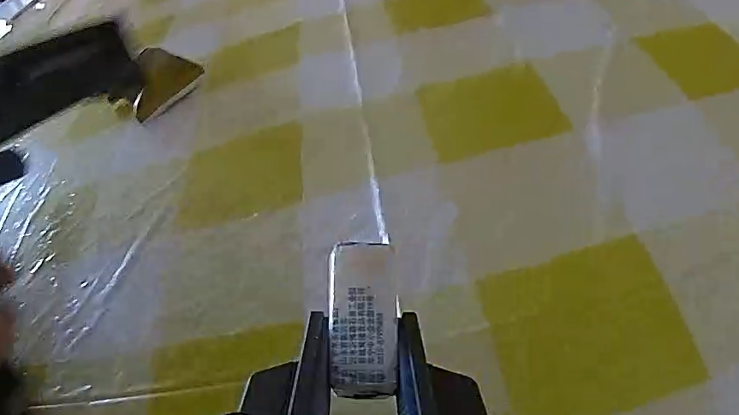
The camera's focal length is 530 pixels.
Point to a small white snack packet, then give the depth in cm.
[362, 314], 11 cm
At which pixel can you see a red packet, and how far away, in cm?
not found
